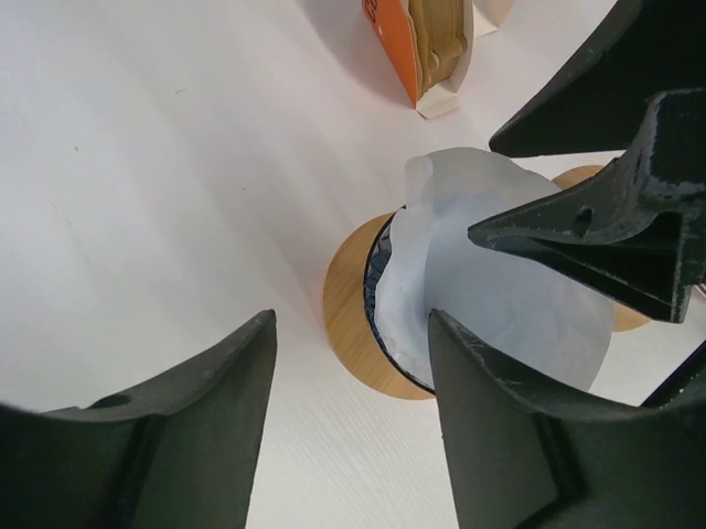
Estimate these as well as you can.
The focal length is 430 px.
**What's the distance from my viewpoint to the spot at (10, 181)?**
Somewhere near 37.0 cm.

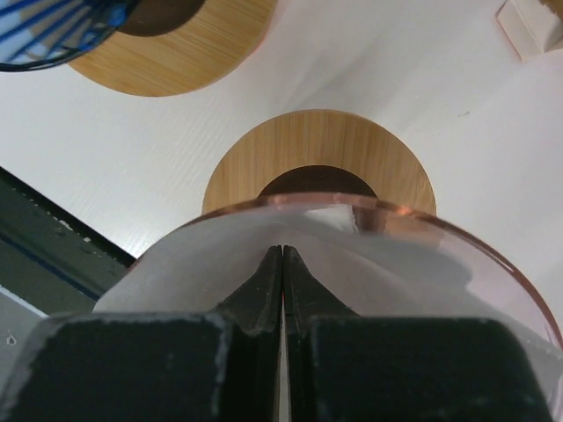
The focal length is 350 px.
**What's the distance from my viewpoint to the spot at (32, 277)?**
Somewhere near 37.3 cm.

